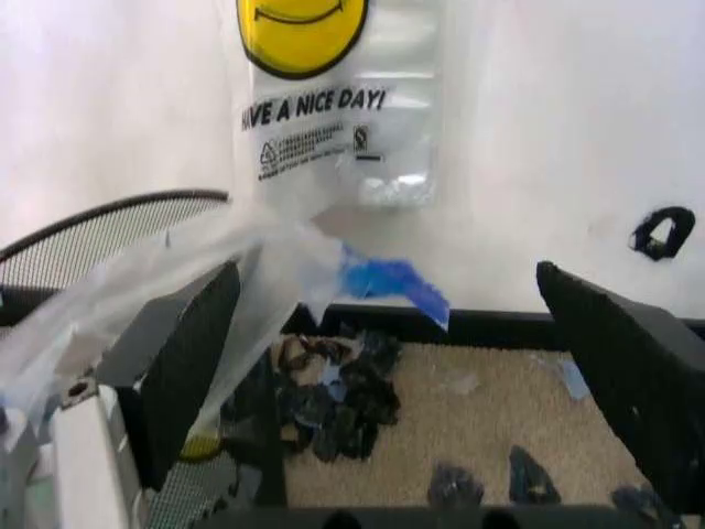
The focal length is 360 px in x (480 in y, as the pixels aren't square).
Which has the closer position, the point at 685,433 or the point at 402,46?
the point at 685,433

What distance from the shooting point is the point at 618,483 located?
401mm

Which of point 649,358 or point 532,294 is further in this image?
point 532,294

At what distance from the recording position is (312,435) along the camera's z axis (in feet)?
1.588

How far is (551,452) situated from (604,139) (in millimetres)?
285

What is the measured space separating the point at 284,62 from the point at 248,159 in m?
0.084

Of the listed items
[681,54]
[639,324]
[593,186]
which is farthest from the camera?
[593,186]

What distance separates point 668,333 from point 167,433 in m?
0.112

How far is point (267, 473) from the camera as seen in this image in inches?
17.88

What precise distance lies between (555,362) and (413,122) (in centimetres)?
33.5

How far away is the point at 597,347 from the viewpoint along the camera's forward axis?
0.312 feet

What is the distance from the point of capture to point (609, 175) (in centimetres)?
42.0

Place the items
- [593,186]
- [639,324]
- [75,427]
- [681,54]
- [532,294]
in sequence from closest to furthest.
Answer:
[75,427]
[639,324]
[681,54]
[593,186]
[532,294]

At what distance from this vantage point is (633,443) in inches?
3.35

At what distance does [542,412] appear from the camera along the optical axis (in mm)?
470

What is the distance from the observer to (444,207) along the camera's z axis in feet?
1.571

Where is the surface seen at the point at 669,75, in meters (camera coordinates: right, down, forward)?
(0.333, -0.151, 0.368)

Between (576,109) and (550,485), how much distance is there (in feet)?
1.052

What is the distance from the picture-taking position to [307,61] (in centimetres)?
38.2

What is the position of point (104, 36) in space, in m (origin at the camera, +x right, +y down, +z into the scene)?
(-0.334, -0.236, 0.478)

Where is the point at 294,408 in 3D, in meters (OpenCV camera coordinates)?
(-0.079, 0.150, 0.512)

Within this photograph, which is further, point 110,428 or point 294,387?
point 294,387

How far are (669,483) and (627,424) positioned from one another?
1.2cm
